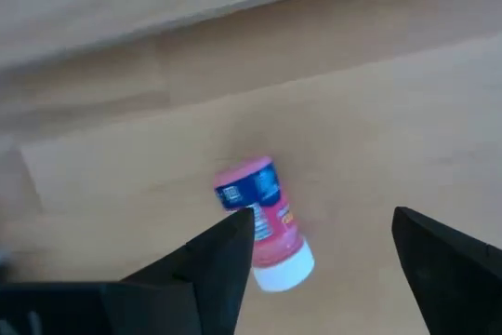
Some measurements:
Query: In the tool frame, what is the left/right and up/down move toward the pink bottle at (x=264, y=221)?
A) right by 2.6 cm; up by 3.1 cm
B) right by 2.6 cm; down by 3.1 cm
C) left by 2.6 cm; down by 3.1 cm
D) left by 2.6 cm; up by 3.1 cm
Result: C
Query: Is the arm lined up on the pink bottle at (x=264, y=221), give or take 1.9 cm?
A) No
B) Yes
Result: A
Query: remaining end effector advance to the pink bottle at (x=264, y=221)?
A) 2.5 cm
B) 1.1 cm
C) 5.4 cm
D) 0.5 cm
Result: C
